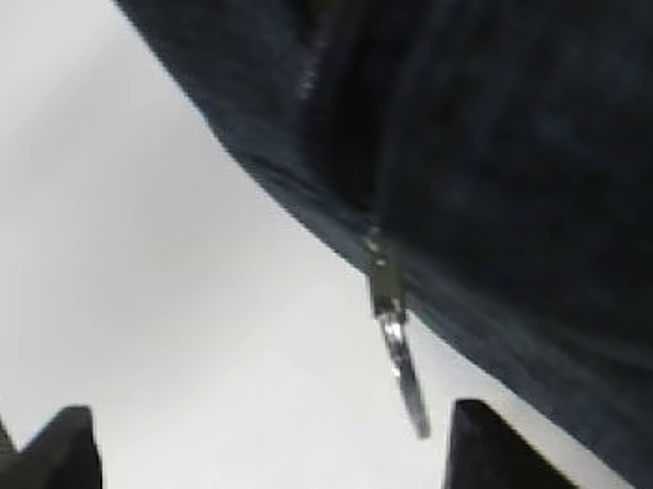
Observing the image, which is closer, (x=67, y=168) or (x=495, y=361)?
(x=495, y=361)

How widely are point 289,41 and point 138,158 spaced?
0.609 feet

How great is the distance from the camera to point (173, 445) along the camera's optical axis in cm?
23.1

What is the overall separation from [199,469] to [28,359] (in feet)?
0.22

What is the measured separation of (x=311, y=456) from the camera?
21.6 cm

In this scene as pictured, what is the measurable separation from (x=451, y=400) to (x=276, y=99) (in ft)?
0.38

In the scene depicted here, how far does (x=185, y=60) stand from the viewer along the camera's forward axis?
0.393ft

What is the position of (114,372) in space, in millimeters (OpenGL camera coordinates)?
(-58, -35, -247)

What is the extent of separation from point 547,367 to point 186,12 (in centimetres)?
7.3

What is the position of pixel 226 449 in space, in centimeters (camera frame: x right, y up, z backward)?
(-2.5, -5.1, -22.5)

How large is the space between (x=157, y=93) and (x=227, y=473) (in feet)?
0.41

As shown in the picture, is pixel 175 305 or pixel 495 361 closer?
pixel 495 361

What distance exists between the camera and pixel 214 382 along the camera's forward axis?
23.4cm

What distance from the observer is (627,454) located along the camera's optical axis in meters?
0.15

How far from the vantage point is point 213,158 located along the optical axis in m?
0.26

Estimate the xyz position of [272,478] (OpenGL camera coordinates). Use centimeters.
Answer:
(-1.3, -5.6, -21.7)

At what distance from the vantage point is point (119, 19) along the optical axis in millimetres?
303

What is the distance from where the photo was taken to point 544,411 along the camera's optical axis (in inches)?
6.89

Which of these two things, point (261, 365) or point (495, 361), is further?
point (261, 365)

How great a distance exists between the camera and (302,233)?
243 millimetres

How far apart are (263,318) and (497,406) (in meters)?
0.07
